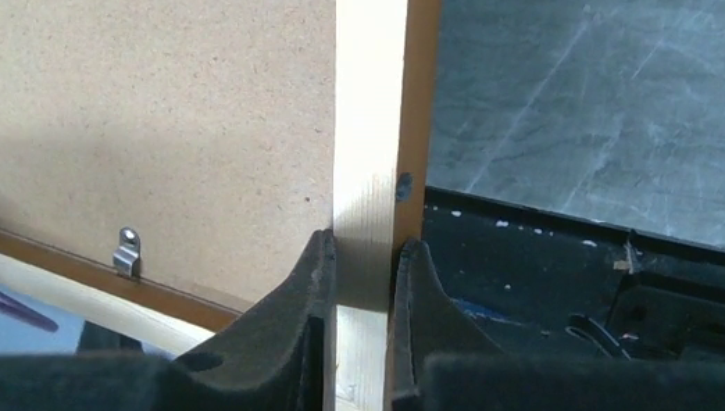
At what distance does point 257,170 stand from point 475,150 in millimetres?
117

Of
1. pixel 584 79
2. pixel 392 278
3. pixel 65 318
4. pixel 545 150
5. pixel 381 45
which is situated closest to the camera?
pixel 381 45

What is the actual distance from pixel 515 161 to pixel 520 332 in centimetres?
10.3

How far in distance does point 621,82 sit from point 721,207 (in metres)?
0.07

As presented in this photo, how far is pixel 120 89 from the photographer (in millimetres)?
166

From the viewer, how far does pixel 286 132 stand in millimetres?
148

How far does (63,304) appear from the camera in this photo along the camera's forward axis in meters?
0.20

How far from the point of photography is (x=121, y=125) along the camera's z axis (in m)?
0.17

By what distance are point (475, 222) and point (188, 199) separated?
0.14 m

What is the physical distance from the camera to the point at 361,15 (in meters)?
0.11

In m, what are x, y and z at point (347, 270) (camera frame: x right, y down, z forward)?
(-0.003, 0.015, 0.140)

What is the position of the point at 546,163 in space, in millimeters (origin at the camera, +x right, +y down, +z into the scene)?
(74, -17, 238)

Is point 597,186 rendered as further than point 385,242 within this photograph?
Yes

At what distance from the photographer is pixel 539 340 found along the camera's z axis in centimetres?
30.3

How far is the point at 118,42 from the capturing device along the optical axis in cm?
15.9

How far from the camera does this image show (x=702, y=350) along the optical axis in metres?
0.26

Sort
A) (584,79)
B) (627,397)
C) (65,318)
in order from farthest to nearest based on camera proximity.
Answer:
(65,318) > (584,79) > (627,397)

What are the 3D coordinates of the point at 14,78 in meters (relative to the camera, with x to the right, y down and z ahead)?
(-0.103, -0.038, 0.181)

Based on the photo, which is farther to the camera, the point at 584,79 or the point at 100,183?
the point at 584,79

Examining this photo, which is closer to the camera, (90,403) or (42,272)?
(90,403)

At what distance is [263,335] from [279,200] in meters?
0.08

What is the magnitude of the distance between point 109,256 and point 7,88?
0.193ft

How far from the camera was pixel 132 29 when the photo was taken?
0.16 m
